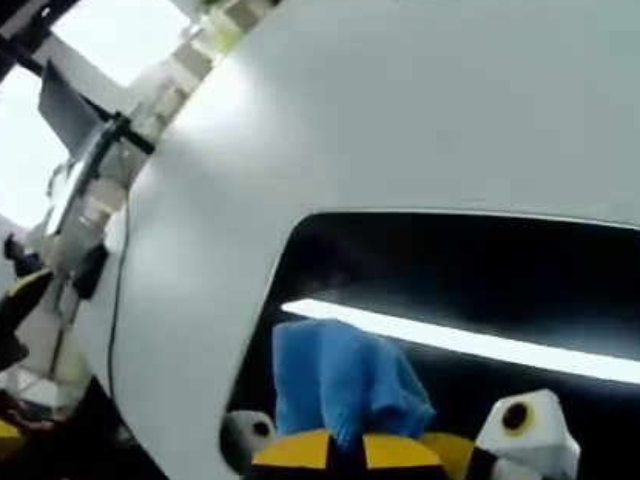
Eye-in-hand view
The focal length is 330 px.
How far from the camera would you say point (434, 14) is?
=> Approximately 0.28 metres.
Which is further into the scene, the blue cloth at (346, 375) or point (370, 246)?
=> Point (370, 246).
Any idea how far the blue cloth at (346, 375) is from point (455, 131)?
=> Approximately 0.15 metres.
